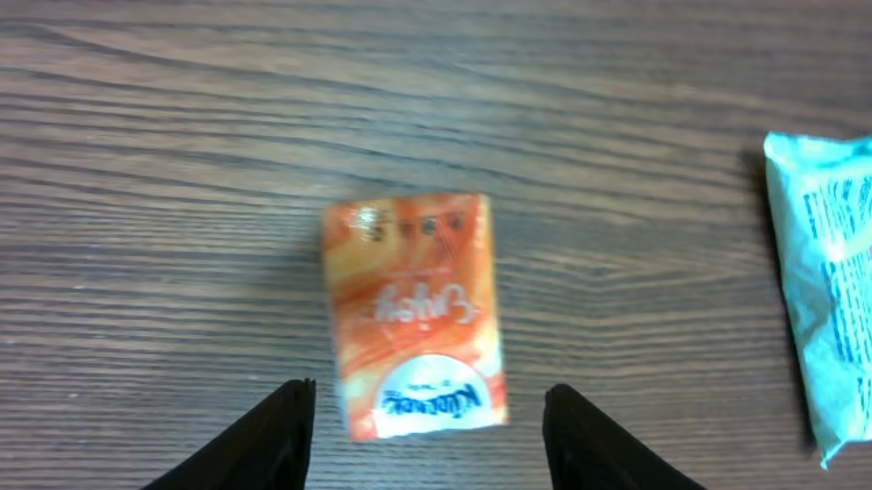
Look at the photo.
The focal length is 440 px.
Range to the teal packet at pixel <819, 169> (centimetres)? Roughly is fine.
I'd say 15 cm.
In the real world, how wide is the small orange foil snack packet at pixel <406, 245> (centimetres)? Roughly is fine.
I'd say 5 cm.
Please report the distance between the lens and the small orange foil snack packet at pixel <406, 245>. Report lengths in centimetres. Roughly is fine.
14 cm, roughly.
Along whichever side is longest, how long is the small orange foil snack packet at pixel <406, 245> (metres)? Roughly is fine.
0.07 m or so.
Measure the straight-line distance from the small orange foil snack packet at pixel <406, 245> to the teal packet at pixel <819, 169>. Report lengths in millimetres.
Estimated: 148 mm.
